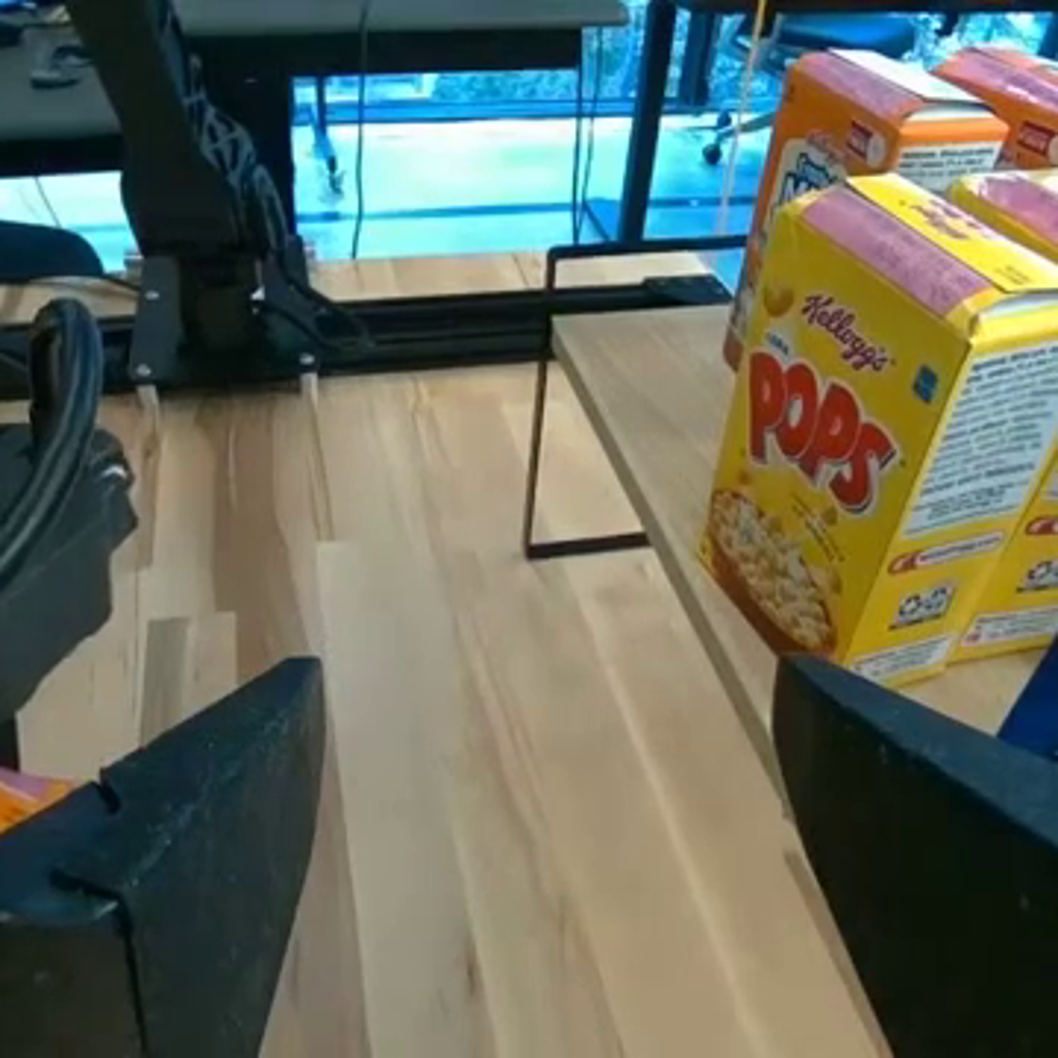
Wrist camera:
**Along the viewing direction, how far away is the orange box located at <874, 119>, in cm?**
about 30 centimetres

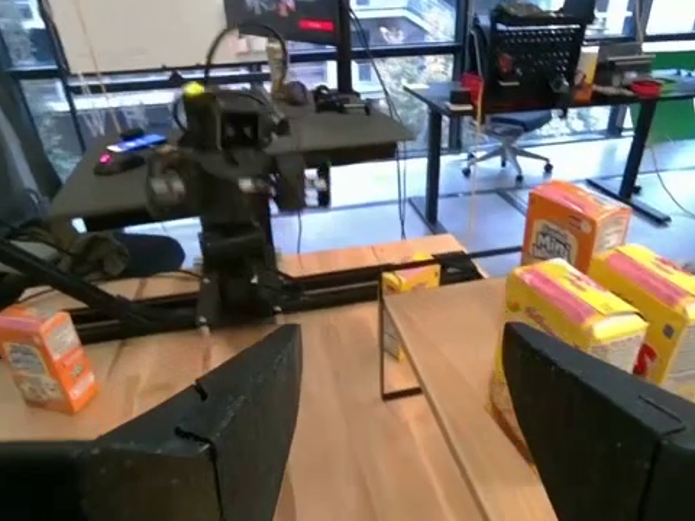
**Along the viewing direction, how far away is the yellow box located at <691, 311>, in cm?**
about 25 centimetres

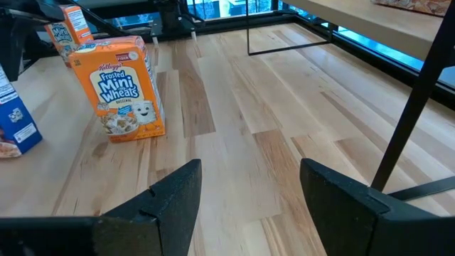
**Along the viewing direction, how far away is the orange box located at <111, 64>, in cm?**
about 25 centimetres

